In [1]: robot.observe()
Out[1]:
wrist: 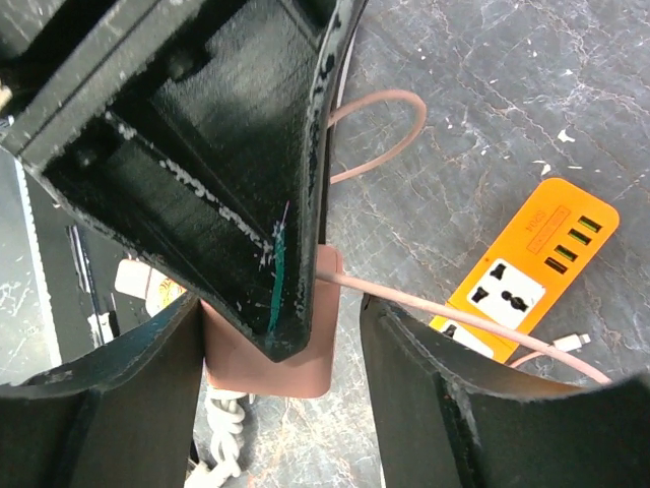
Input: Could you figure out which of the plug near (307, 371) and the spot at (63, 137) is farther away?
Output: the plug near (307, 371)
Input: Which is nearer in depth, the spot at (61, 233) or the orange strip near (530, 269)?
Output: the orange strip near (530, 269)
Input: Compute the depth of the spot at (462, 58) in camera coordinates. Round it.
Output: 34 centimeters
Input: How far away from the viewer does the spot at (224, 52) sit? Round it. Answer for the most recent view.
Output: 9 centimeters
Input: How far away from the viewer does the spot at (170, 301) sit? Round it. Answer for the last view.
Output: 28 centimeters
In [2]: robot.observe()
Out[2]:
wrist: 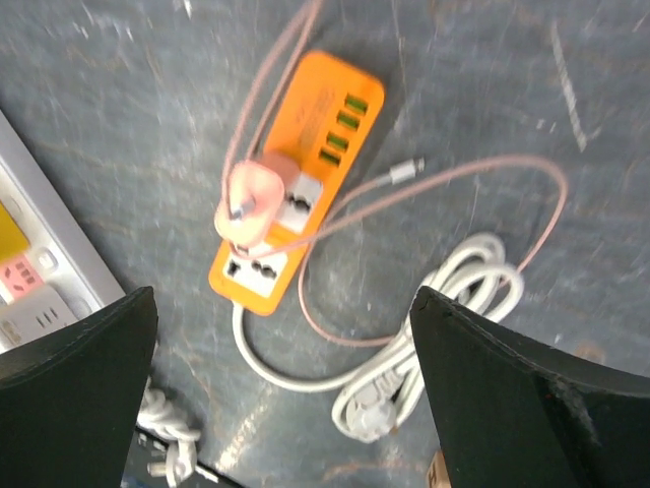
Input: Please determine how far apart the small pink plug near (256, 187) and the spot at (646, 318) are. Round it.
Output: 25 centimeters
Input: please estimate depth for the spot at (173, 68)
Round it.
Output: 27 centimeters
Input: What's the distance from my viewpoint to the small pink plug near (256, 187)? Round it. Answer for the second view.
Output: 21 centimeters
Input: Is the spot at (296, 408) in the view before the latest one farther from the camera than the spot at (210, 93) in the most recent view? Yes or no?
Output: yes
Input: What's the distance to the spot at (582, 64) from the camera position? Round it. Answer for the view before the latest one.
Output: 32 centimeters
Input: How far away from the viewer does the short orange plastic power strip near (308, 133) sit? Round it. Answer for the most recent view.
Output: 24 centimeters
